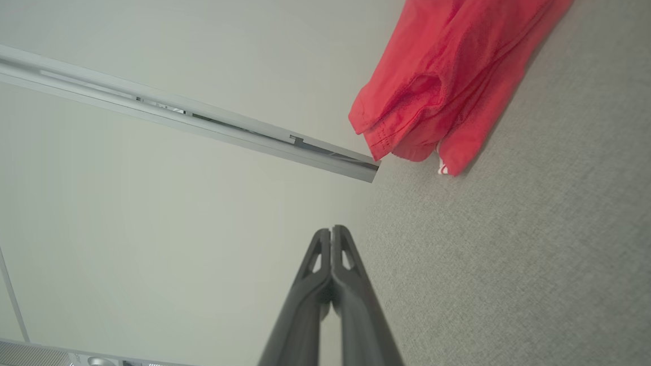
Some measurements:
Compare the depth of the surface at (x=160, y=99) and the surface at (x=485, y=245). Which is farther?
the surface at (x=160, y=99)
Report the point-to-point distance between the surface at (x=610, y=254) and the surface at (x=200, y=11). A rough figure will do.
around 75 cm
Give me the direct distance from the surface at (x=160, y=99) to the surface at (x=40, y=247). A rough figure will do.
around 58 cm
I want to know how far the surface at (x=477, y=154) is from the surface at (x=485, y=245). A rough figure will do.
around 8 cm
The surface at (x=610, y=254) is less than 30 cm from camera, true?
yes
